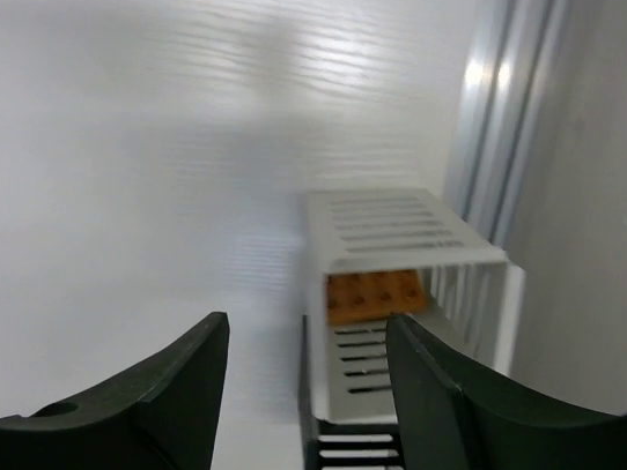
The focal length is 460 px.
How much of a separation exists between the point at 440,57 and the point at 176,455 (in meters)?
0.23

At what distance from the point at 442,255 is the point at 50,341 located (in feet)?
0.84

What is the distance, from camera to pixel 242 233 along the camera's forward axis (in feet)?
0.90

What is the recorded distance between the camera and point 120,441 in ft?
0.21

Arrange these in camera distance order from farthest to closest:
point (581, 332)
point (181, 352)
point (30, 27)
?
point (581, 332), point (30, 27), point (181, 352)

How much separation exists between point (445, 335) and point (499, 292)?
0.06 m

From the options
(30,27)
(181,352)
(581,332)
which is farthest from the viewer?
(581,332)

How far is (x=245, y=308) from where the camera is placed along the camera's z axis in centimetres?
29.4

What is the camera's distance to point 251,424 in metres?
0.33

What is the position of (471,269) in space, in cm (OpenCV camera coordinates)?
(7.5, 1.7, 21.6)

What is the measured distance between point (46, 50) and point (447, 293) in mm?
246

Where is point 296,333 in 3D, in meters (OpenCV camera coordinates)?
(-0.011, 0.066, 0.304)

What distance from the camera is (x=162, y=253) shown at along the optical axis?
0.28 meters

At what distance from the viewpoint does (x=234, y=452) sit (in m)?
0.34

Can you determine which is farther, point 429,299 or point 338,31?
point 429,299

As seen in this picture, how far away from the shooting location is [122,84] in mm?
241

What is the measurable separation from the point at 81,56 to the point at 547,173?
0.899 feet

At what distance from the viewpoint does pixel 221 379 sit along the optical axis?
0.14m

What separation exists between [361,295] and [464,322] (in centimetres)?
6.2

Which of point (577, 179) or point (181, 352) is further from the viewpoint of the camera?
point (577, 179)

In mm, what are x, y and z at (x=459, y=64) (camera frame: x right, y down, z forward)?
(80, -94, 252)

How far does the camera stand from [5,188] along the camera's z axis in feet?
0.83

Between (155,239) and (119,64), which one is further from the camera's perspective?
(155,239)
